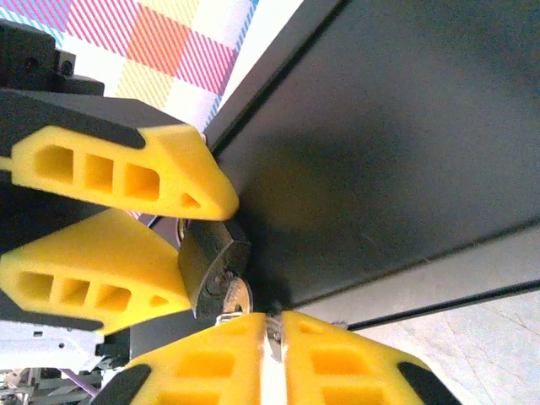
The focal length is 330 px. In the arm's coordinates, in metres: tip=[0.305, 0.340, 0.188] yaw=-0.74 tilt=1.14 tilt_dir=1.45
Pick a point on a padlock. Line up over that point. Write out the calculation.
Padlock: at (211, 260)
Where the gripper would land: (507, 328)
Error right in the image ≈ -0.011 m
Error up in the image ≈ 0.020 m
Image right, in the arm's axes = (cos(yaw), sin(yaw)) = (cos(-0.74), sin(-0.74)) = (0.738, -0.674)
Image up, in the arm's axes = (-sin(yaw), cos(yaw)) = (0.674, 0.738)
Move = error right * image right + error up * image up = -0.011 * (0.738, -0.674) + 0.020 * (0.674, 0.738) = (0.005, 0.022) m
Goal = tip + move = (0.305, 0.340) + (0.005, 0.022) = (0.310, 0.362) m
Distance to move = sqrt(0.005^2 + 0.022^2) = 0.023 m
Lined up before moving (within 0.02 m)? 0.023 >= 0.02, so no
